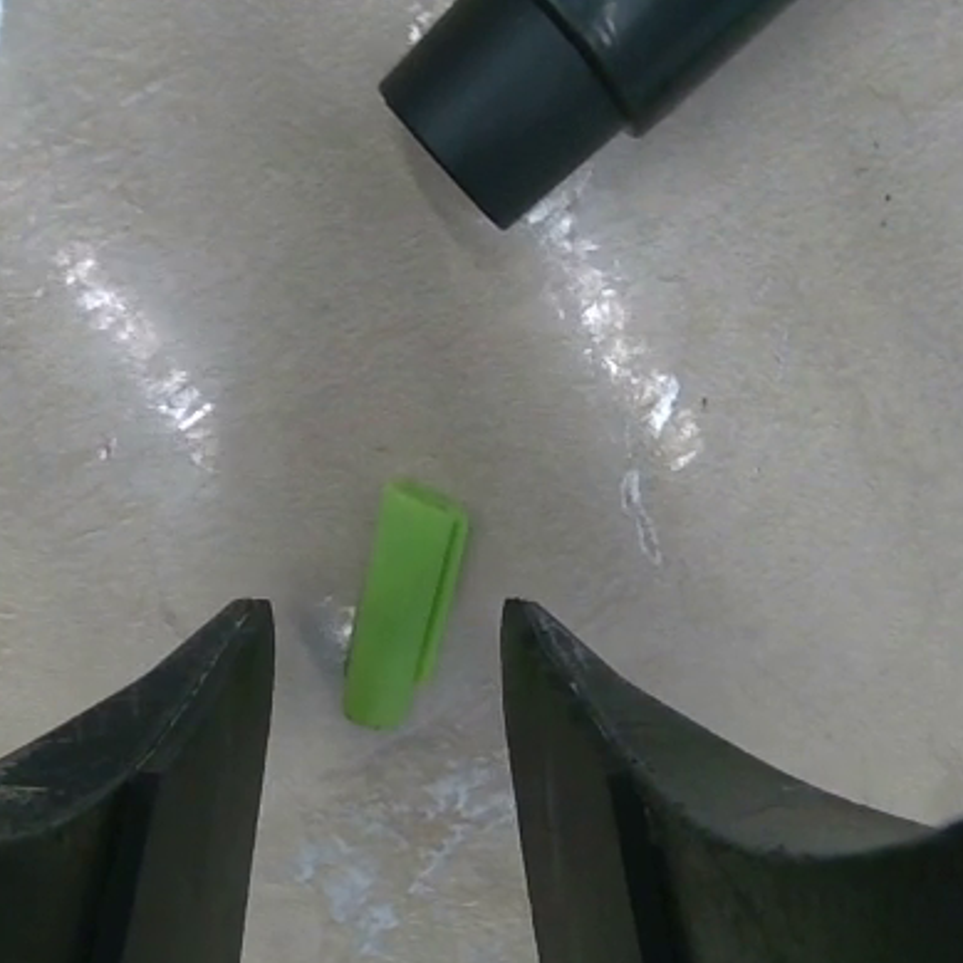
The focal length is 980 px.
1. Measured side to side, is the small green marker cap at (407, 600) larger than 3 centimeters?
nope
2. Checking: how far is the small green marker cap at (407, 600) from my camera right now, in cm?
about 15.6 centimeters
